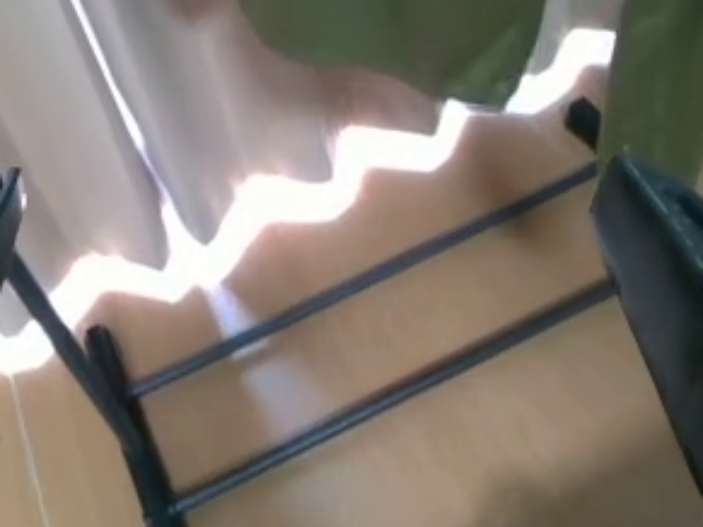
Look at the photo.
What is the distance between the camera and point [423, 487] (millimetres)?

871 millimetres

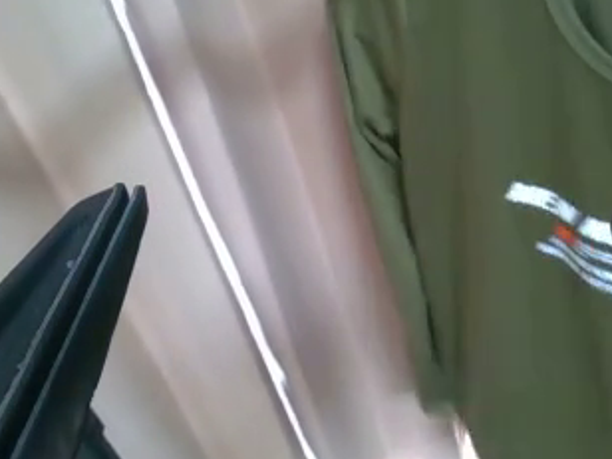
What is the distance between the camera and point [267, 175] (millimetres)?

624 millimetres

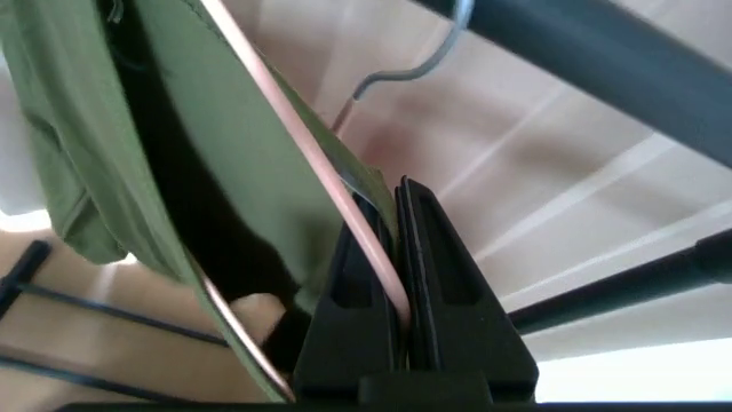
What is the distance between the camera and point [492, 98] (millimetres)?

421 millimetres

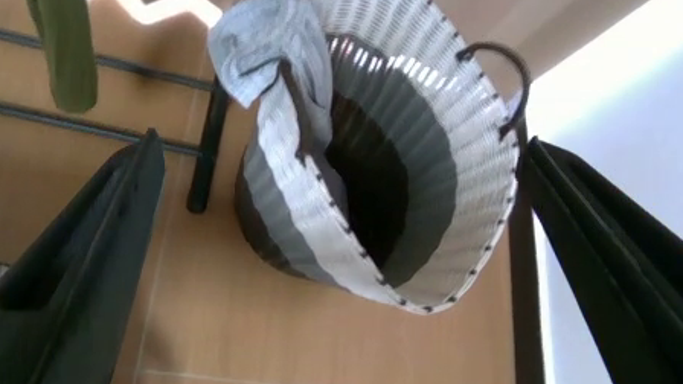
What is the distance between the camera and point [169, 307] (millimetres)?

905 millimetres

